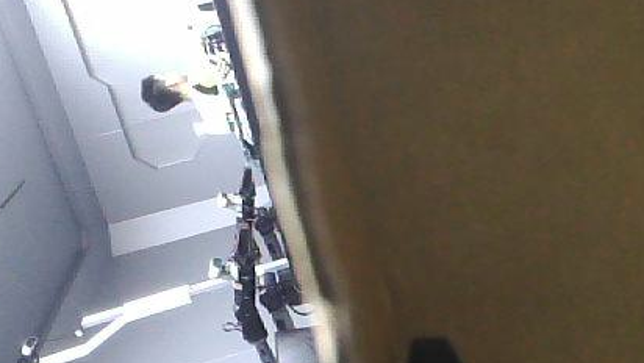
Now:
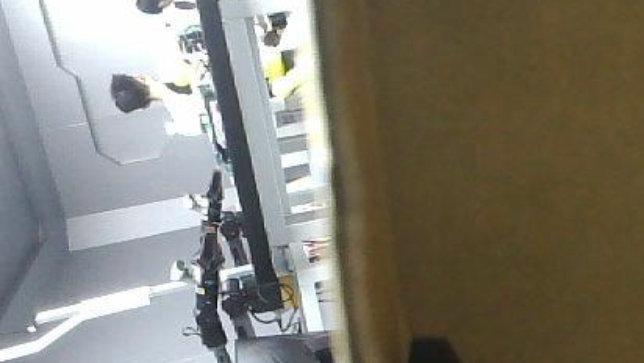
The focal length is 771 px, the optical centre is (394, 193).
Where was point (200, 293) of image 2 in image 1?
[238, 288]
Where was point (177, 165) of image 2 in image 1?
[211, 165]
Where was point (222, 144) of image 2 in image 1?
[249, 141]
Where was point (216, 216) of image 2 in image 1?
[250, 213]
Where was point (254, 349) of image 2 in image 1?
[293, 341]
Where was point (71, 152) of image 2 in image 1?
[107, 160]
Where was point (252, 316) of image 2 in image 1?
[290, 309]
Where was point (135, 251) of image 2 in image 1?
[175, 253]
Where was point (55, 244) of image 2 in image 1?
[99, 251]
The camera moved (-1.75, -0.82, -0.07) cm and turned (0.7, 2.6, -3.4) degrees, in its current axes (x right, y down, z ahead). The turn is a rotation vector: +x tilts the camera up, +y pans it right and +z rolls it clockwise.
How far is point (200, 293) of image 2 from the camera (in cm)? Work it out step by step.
In image 1: (238, 288)
Lens distortion: small
Without the rotation = (238, 288) rotated by (-0.7, -2.6, 3.4) degrees = (195, 288)
Shift in x = 195 - 200 = -5 px, too small to triangulate
Depth: about 220.0 cm
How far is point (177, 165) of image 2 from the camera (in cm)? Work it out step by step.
In image 1: (211, 165)
Lens distortion: small
Without the rotation = (211, 165) rotated by (-0.7, -2.6, 3.4) degrees = (175, 162)
Shift in y = 162 - 165 = -3 px, too small to triangulate
Depth: about 551.1 cm
